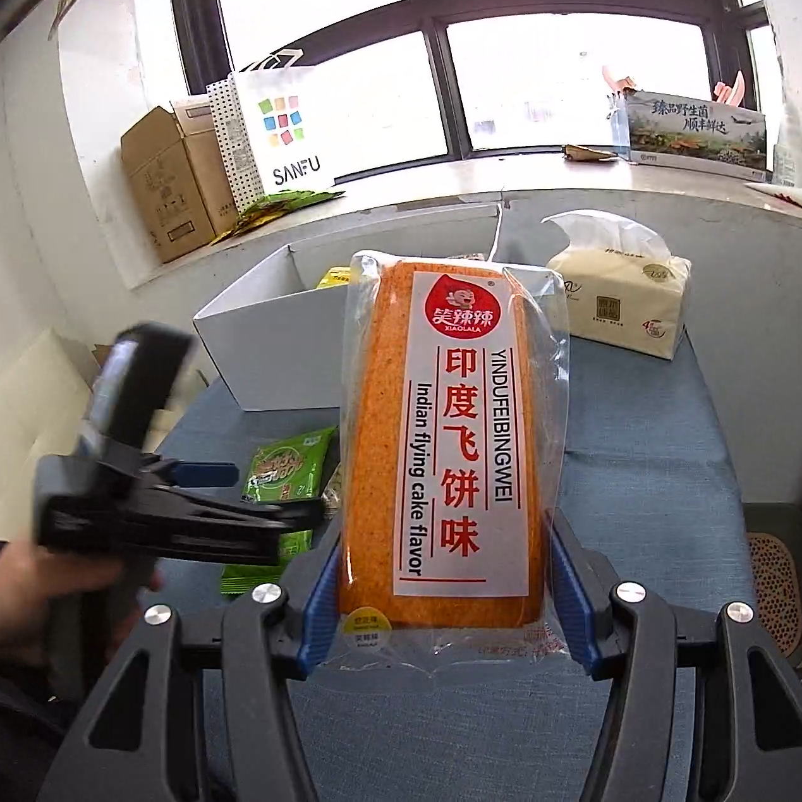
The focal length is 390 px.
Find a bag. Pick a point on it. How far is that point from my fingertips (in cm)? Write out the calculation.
Where the fingertips would meet: at (448, 524), depth ≈ 12.9 cm
Bag: at (454, 406), depth ≈ 11.6 cm
Ahead = object depth − fingertip depth = 11.6 − 12.9 = -1.3 cm
Right of the fingertips ≈ 0.1 cm
Down from the fingertips ≈ -4.0 cm
Total distance = √(ahead² + right² + down²) = √((-1.3)² + 0.1² + (-4.0)²) = 4.2 cm
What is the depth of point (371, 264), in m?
0.14
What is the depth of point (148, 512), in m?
0.12
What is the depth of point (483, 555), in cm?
9.8
